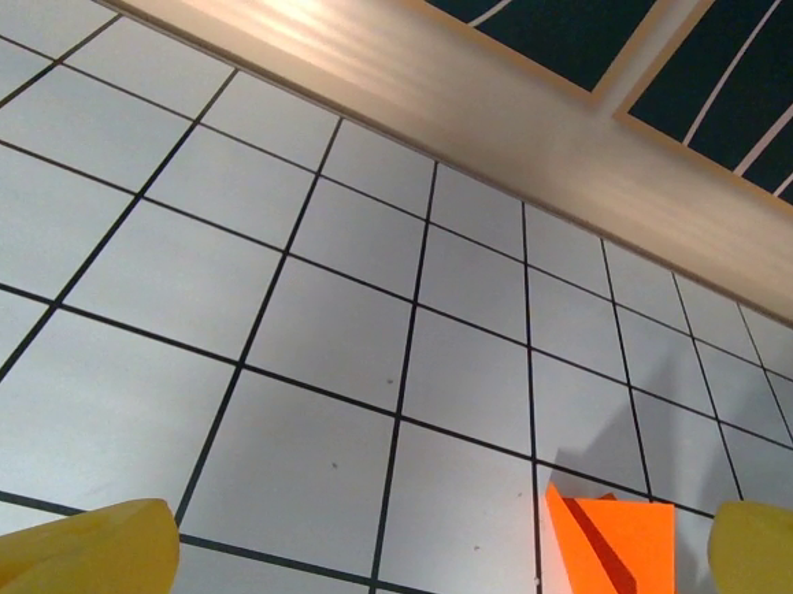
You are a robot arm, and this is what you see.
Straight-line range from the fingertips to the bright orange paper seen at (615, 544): 0.252 m.
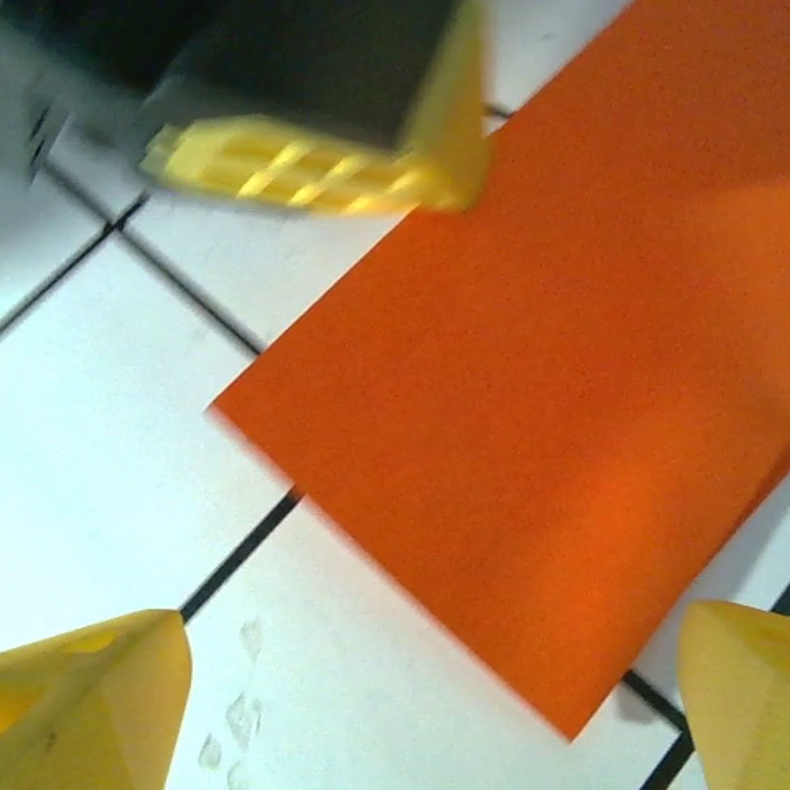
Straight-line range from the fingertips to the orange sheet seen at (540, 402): 0.071 m.
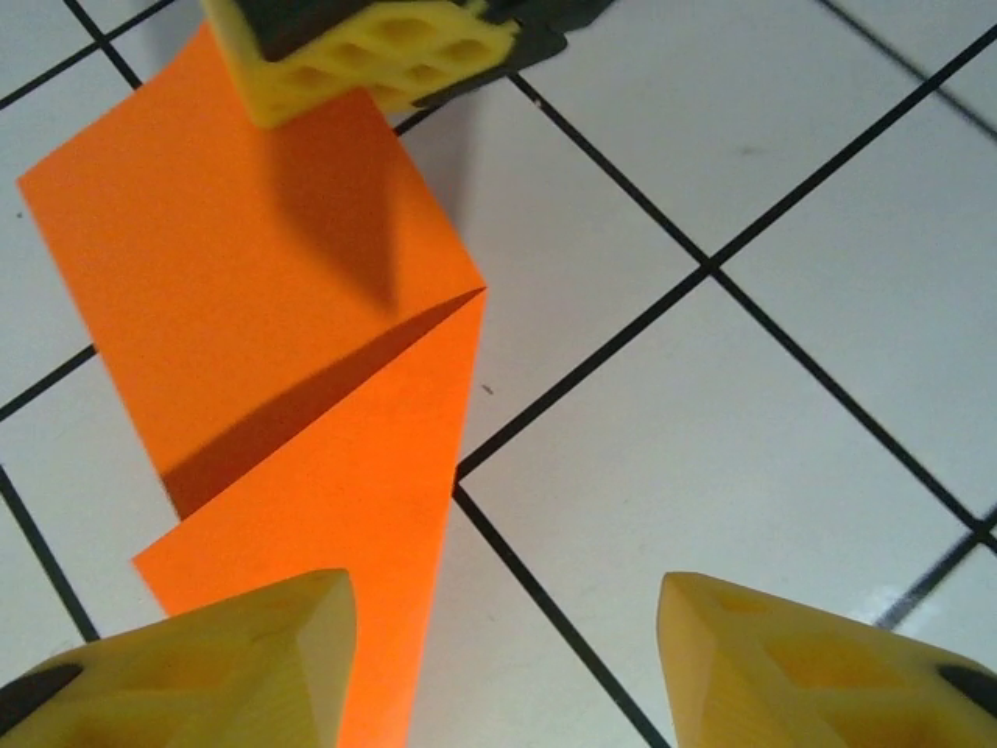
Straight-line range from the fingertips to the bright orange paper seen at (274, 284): 0.083 m.
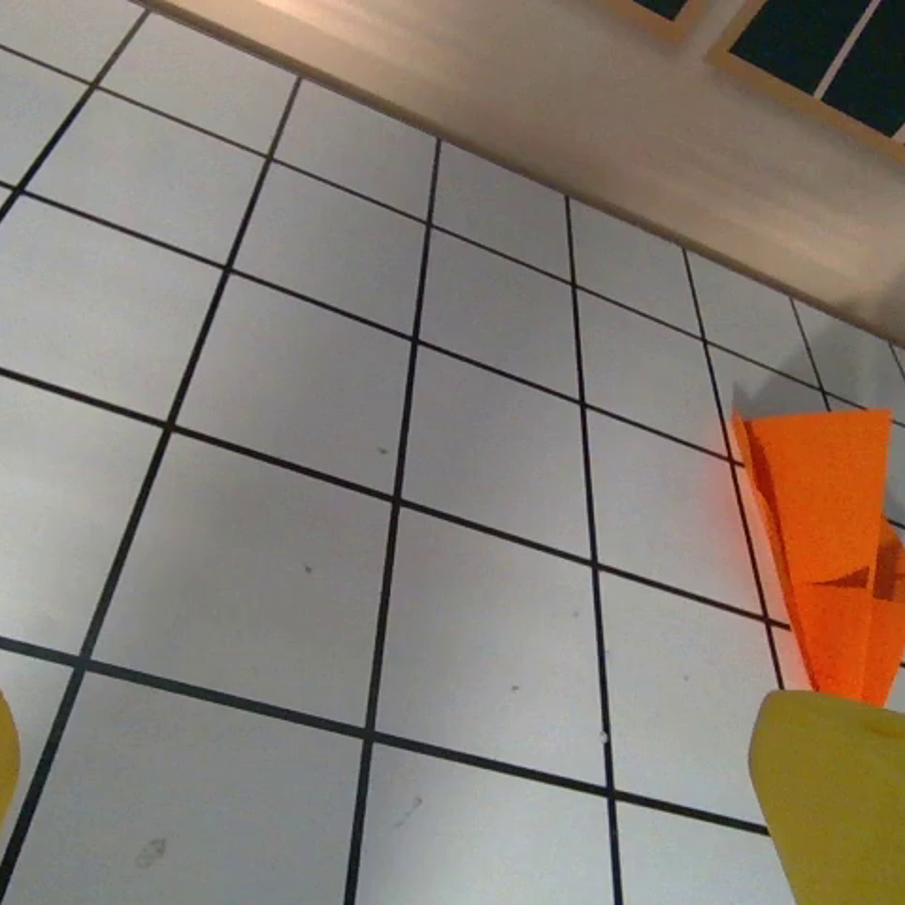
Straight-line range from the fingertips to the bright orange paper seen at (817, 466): 0.383 m.
